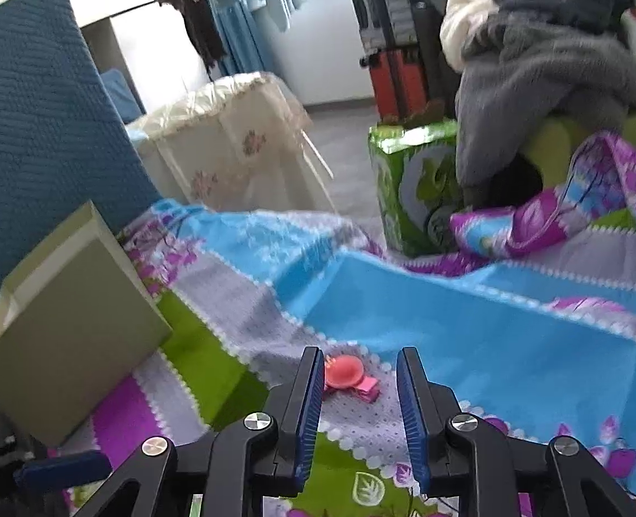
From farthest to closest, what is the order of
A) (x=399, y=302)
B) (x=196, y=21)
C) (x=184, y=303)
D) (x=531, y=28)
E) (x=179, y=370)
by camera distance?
1. (x=196, y=21)
2. (x=531, y=28)
3. (x=184, y=303)
4. (x=179, y=370)
5. (x=399, y=302)

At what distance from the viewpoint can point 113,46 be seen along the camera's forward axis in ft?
5.16

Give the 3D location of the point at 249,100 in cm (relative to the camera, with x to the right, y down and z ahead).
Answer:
(-15.4, -34.0, 67.3)

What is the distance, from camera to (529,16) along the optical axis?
39.1cm

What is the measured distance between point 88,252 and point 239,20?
2.38m

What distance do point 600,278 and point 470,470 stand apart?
12.87 inches

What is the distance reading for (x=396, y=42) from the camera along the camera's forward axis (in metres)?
1.18

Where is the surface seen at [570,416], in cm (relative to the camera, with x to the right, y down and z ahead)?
(12.6, 8.1, 12.4)

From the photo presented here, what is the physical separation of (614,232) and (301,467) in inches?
14.58

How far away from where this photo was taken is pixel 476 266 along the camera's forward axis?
1.437ft

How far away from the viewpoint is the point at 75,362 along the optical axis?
21.4 centimetres

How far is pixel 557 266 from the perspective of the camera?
0.30m

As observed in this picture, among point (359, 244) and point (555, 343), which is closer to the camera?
point (555, 343)

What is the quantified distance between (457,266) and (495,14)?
0.51 metres

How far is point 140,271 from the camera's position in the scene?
397 millimetres

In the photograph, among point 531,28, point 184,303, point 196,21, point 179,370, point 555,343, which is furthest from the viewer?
point 196,21

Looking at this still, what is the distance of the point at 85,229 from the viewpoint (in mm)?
389

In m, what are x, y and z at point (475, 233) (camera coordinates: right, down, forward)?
(0.207, -0.035, 0.417)

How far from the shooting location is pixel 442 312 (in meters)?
0.19

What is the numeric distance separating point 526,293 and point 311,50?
7.423 feet

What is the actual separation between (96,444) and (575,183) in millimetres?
538

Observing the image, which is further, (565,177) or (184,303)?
(565,177)

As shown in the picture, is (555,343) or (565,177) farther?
(565,177)
